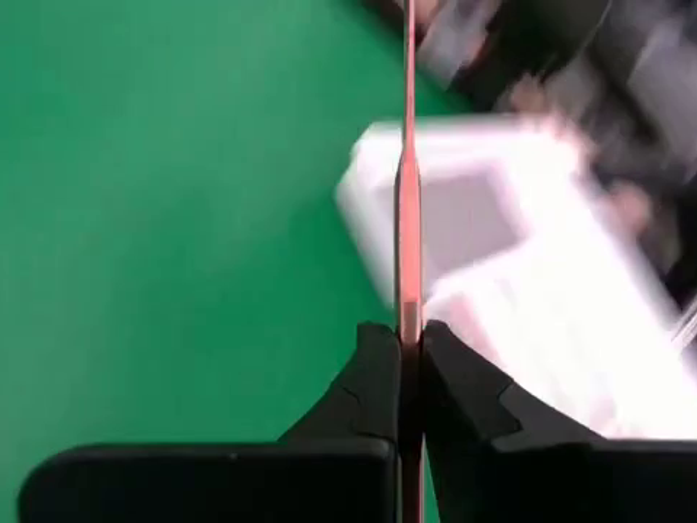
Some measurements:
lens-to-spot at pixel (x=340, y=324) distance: 29.3 cm
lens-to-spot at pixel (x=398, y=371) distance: 8.0 cm
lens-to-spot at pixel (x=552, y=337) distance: 39.0 cm
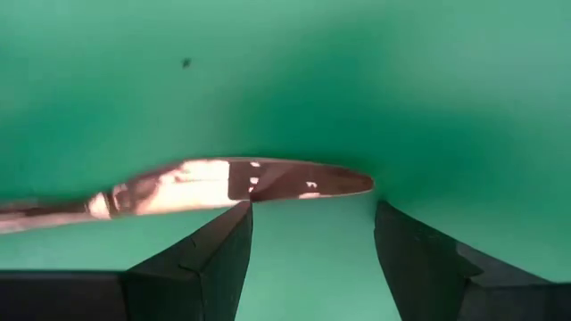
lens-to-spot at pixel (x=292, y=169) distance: 10.0 cm
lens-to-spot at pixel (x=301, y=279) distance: 12.0 cm
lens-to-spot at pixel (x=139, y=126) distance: 10.8 cm
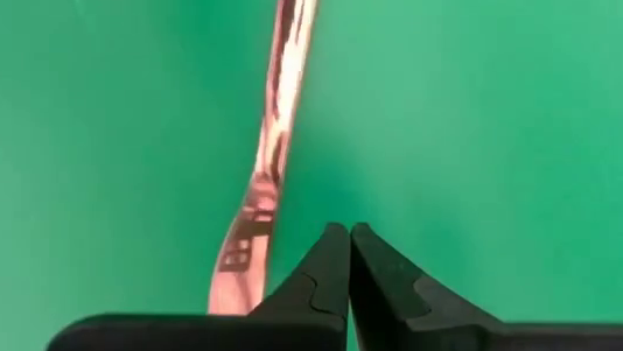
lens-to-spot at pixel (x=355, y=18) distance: 14.3 cm
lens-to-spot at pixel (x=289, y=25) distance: 13.7 cm
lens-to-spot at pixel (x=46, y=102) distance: 14.3 cm
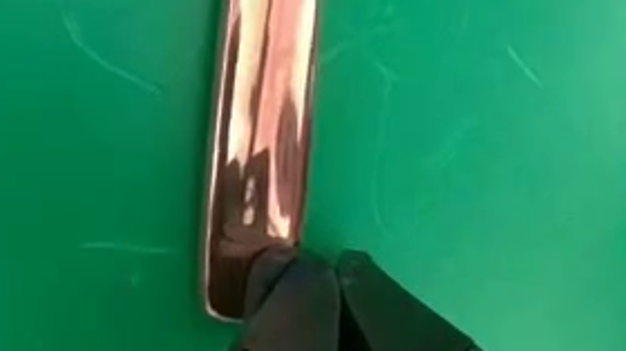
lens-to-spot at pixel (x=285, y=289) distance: 9.2 cm
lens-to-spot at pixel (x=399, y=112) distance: 11.9 cm
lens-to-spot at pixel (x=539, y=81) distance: 12.7 cm
